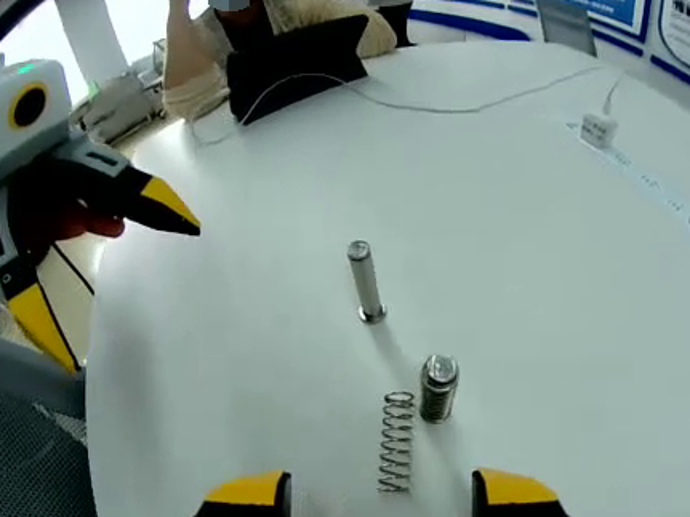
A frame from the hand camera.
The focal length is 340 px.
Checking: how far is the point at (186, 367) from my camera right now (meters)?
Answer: 0.203 meters.
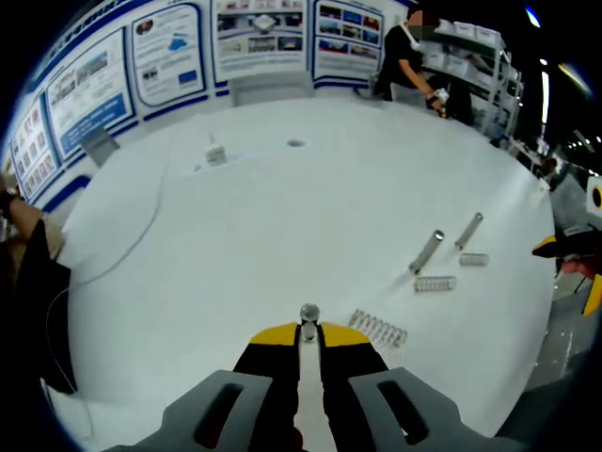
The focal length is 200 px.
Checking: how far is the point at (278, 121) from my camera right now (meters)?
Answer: 0.536 meters.
